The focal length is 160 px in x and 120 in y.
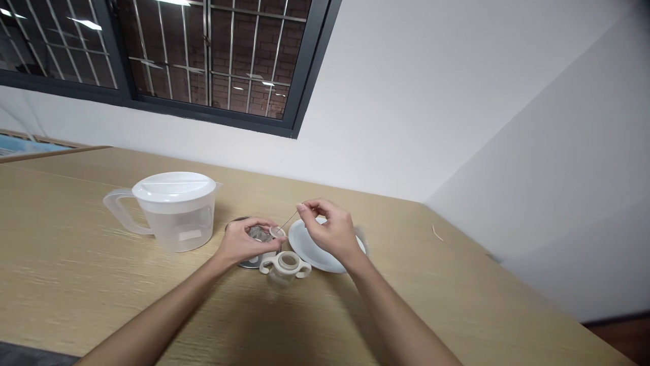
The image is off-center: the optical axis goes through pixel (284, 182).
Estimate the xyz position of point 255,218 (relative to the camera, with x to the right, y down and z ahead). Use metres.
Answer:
(-0.055, 0.089, 0.295)

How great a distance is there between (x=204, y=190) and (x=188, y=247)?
0.714ft

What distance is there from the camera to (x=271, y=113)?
163.4cm

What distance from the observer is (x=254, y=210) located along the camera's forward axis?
58.4cm

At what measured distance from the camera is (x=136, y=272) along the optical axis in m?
0.317

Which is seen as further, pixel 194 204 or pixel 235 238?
pixel 194 204

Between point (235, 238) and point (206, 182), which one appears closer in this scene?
point (235, 238)

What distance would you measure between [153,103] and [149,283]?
97.7cm

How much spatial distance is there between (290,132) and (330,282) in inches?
29.33

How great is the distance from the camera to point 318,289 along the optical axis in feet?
1.093

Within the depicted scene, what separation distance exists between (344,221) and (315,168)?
85.7cm

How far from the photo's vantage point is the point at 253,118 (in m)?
0.754

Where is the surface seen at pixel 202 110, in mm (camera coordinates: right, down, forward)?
(-393, -457, 752)

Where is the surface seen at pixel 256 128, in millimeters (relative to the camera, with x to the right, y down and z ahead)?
(-137, -348, 769)

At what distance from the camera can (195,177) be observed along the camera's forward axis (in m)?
0.330

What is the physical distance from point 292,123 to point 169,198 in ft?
2.241

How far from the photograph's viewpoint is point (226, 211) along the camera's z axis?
0.549 meters

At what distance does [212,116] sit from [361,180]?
100.9 centimetres

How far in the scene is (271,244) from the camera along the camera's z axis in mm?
265

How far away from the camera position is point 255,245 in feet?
0.870
